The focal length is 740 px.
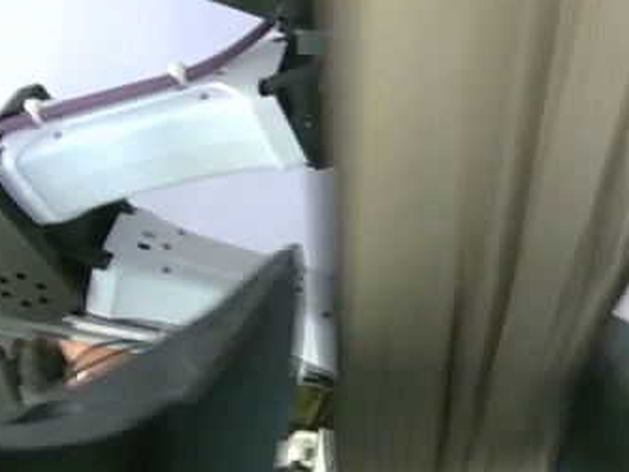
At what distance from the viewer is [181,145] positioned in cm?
40.9

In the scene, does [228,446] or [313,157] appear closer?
[228,446]

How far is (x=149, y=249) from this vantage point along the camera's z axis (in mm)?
506

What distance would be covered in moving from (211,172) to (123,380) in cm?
33.5

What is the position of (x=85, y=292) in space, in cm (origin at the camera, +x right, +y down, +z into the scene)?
(-14.3, 3.4, 49.6)

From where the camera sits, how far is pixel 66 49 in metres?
0.793

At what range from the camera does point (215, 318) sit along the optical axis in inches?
4.30

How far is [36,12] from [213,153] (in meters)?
0.474

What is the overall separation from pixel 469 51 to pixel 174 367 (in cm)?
5.1

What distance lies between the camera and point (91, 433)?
66mm

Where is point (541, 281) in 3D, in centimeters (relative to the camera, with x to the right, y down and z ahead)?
(2.5, 0.5, 8.1)

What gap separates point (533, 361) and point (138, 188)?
1.226 feet

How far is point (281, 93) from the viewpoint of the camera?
370mm

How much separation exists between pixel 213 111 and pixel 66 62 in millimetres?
473

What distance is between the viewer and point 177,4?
2.502ft

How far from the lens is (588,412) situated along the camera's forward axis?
8.7cm

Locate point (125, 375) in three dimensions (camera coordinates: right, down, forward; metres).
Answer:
(-0.022, 0.016, 0.091)

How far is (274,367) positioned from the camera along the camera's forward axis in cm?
12.2

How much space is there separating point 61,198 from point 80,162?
30mm
